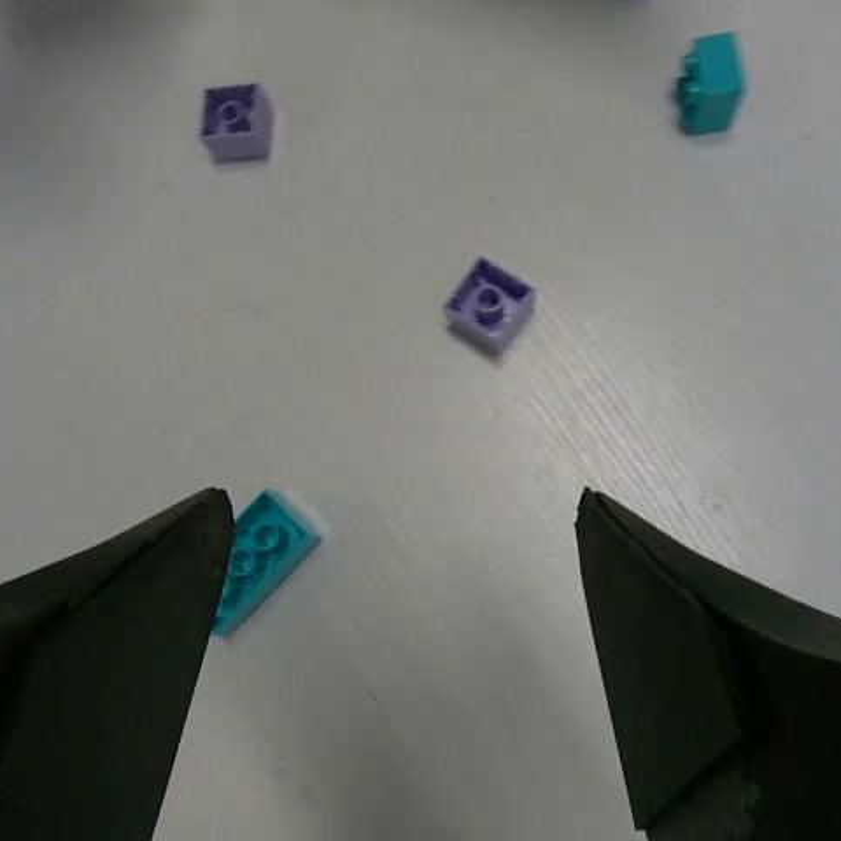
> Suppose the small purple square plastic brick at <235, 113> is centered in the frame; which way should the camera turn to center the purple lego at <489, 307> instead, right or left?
Right.
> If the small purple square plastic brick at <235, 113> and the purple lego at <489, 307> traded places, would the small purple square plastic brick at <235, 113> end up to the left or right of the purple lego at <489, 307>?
Right.
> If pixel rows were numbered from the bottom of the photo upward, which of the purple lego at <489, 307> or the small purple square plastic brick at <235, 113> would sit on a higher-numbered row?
The small purple square plastic brick.
